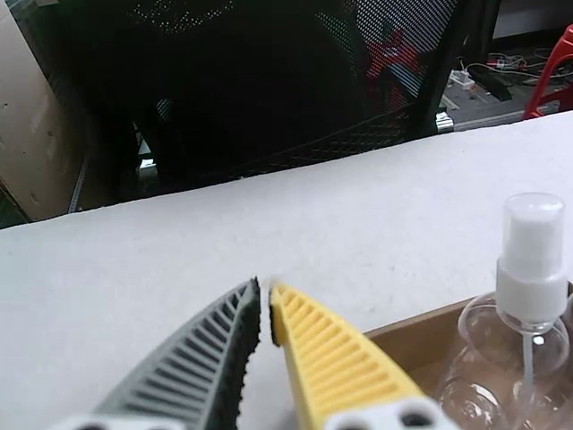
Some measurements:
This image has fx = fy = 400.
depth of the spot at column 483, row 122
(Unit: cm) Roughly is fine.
183 centimeters.
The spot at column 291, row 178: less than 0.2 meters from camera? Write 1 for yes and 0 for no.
0
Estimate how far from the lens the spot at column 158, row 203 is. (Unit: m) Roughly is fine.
0.44 meters, roughly.
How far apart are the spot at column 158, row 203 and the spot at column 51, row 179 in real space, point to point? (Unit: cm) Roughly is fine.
Around 130 centimeters, point to point.
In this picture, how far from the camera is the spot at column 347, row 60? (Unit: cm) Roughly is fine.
Looks like 57 centimeters.
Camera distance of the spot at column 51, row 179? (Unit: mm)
I'd say 1500 millimeters.
